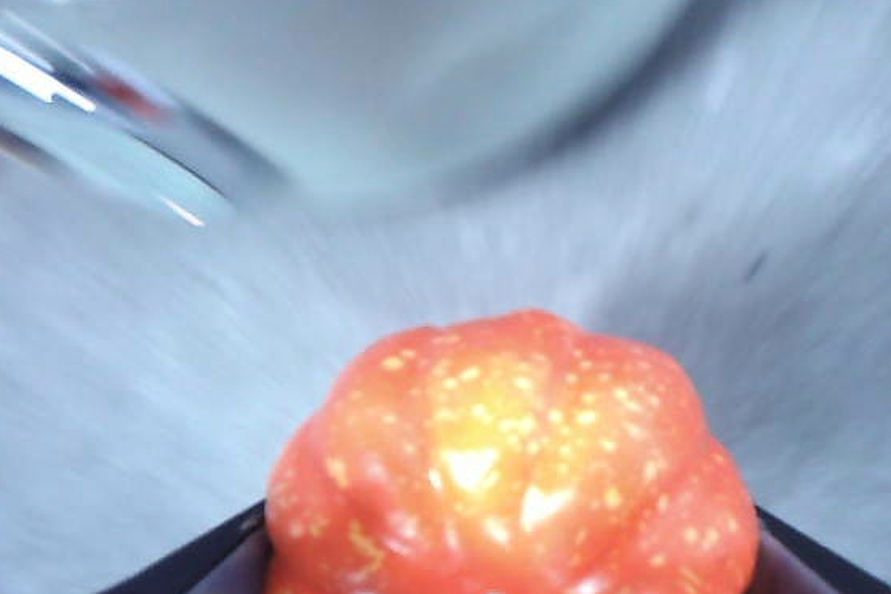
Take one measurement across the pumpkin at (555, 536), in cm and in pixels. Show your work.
Real span ≈ 6.9 cm
Edge pixels: (271, 536), (757, 536)
Span in pixels = 757 - 271 = 486 px
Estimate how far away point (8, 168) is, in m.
0.247
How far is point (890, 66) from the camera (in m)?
0.210
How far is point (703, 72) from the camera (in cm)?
21.7
